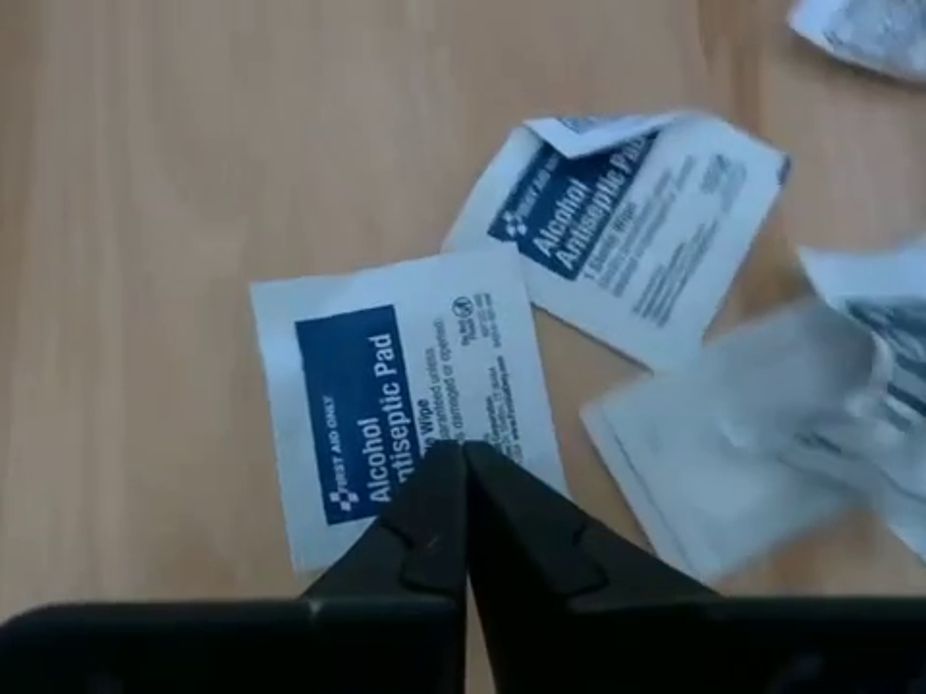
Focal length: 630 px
A grasp on the blue-printed packet at pixel (627,199) requires a jaw opening of about 5 centimeters.
The blue-printed packet at pixel (627,199) sits 12 centimeters from the camera.
